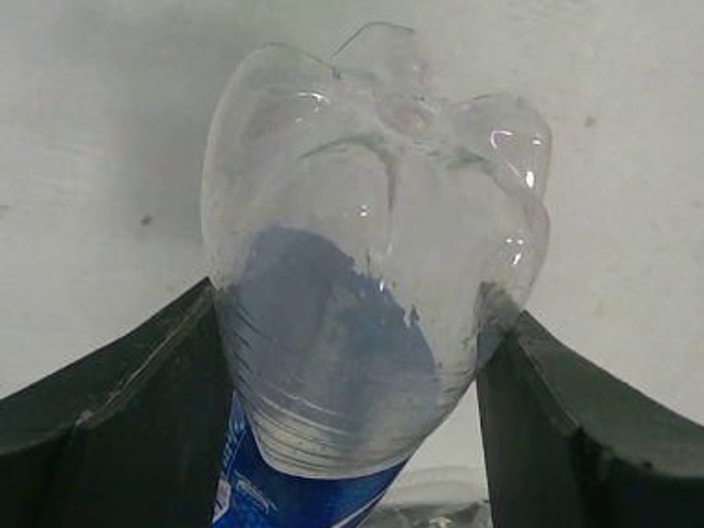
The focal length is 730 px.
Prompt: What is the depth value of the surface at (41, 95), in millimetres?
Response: Roughly 251 mm from the viewpoint.

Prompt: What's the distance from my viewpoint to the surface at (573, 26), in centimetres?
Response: Roughly 31.2 cm.

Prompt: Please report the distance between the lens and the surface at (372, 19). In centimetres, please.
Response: 28.0 cm from the camera.

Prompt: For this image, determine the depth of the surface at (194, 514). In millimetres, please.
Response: 117 mm, roughly.

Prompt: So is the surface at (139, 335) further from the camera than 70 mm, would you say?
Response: yes

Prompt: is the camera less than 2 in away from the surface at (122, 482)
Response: no

